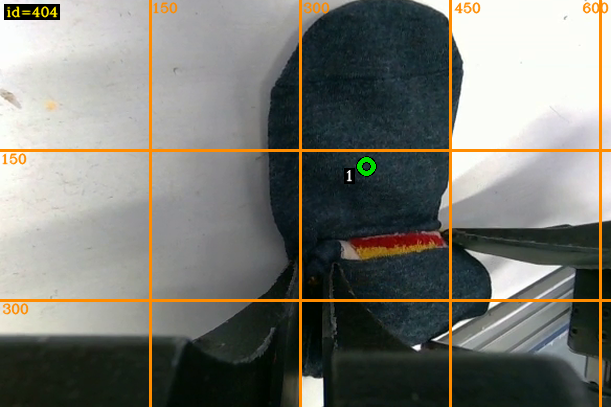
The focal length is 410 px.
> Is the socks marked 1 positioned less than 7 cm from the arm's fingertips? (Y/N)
Y
